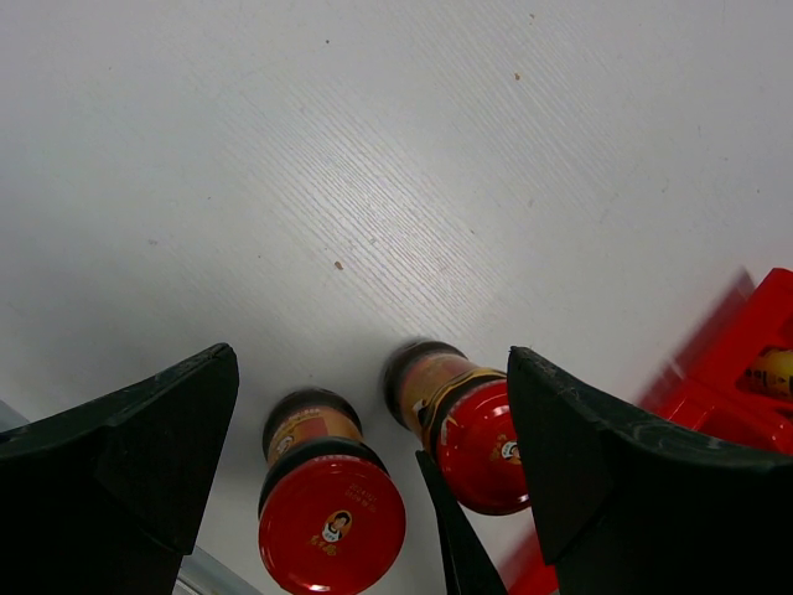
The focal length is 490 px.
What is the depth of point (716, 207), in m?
0.41
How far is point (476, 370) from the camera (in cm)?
25.7
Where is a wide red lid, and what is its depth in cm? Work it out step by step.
Location: (331, 526)
Edges: (260, 524), (404, 524)
Apparent size = 404 - 260 = 144 px
Real size ≈ 6.4 cm
Depth = focal length × real size / apparent size = 490 × 6.4 / 144 = 21.8 cm
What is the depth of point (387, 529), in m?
0.22
